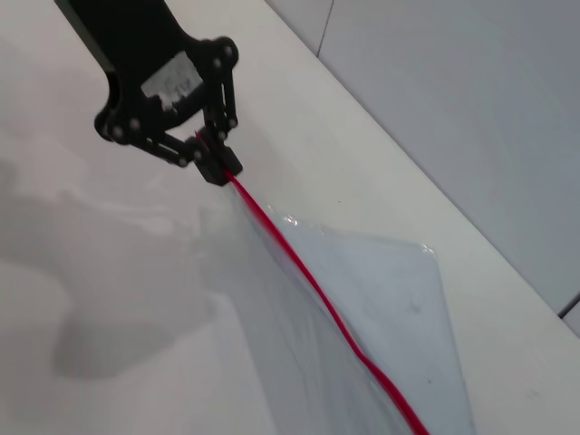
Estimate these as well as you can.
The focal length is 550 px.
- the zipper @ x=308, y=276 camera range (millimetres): 405
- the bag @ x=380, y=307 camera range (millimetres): 400
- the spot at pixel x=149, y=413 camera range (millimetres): 311
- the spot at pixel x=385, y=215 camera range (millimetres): 473
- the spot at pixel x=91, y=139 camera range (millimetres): 456
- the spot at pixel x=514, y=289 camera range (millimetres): 444
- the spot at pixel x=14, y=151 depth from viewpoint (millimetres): 427
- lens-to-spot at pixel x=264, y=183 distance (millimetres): 467
